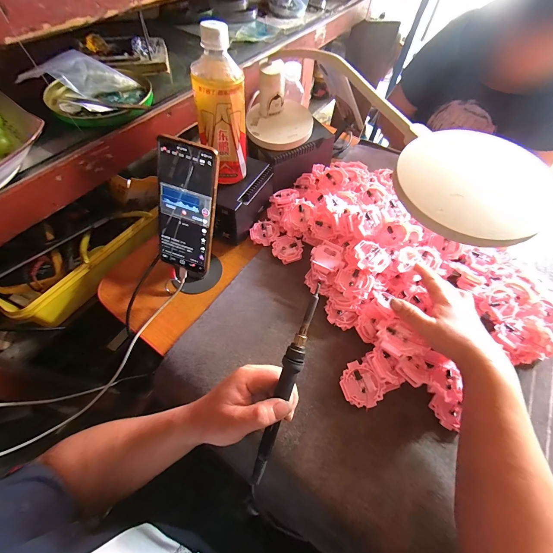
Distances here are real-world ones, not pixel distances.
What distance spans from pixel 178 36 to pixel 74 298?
1.954 feet

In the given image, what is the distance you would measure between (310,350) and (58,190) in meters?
0.377

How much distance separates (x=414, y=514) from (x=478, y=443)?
4.30 inches

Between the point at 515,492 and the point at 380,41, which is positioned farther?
the point at 380,41

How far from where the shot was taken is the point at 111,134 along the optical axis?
0.330m

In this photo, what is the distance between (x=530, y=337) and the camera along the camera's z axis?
1.198 ft

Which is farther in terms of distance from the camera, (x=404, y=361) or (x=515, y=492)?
(x=404, y=361)

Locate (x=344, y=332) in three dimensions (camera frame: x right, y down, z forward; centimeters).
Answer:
(10.0, 8.3, 38.0)

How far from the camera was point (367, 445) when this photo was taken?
12.23 inches

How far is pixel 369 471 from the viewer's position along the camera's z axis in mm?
296

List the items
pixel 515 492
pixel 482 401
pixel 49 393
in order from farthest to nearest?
pixel 49 393 → pixel 482 401 → pixel 515 492

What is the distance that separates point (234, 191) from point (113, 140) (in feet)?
0.564

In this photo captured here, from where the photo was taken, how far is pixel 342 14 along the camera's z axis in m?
0.651

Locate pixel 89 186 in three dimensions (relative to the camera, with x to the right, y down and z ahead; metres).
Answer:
(-0.243, -0.117, 0.335)

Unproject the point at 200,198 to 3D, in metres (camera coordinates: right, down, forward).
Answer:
(-0.094, -0.096, 0.317)

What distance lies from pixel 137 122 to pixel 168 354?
31.8cm

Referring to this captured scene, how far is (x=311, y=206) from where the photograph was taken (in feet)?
1.471

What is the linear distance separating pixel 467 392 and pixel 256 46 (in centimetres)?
65.2

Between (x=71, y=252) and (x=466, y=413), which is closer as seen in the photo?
(x=466, y=413)

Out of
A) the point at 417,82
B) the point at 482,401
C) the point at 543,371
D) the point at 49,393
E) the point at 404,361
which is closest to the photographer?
the point at 482,401

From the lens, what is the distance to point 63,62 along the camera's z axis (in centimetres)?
33.1

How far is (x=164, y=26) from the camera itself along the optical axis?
1.743 feet

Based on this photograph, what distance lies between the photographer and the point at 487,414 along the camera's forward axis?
25.9 cm
